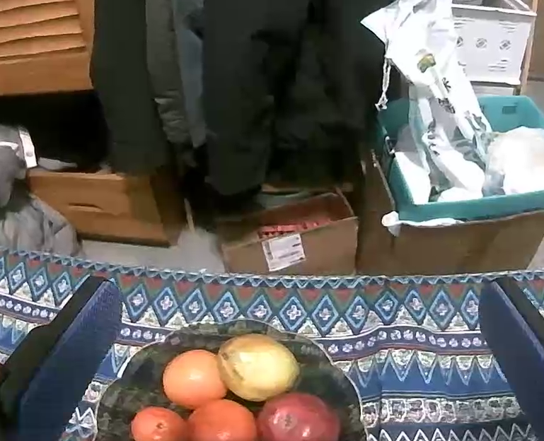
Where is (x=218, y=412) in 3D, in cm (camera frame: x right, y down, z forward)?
(-4.9, 17.2, 35.9)

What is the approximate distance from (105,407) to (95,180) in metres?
0.636

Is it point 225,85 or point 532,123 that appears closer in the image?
point 225,85

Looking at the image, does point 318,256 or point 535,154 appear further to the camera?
point 318,256

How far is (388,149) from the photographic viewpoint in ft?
2.261

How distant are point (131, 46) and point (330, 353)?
0.510m

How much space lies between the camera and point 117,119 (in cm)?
67.6

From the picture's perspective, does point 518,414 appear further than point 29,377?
Yes

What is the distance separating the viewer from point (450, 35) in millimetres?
648

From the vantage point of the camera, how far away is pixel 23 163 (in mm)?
890

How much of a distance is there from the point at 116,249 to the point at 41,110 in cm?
39.3

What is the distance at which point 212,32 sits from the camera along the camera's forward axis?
54.1cm

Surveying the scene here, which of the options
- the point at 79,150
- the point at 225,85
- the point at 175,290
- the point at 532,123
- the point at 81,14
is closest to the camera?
the point at 175,290

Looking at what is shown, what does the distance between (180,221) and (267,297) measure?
2.007 ft

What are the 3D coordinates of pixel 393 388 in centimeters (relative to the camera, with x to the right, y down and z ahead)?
(11.1, 16.2, 38.0)

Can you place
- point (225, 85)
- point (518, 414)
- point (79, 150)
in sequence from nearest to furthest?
point (518, 414)
point (225, 85)
point (79, 150)

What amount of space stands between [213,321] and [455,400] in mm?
269

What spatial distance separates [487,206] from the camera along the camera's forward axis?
0.610 meters

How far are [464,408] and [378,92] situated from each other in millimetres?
495

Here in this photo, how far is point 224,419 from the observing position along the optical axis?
0.352 m

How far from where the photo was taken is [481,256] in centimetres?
70.2

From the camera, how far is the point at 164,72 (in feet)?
2.016

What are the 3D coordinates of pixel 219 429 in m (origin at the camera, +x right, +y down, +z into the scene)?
(-0.046, 0.182, 0.344)
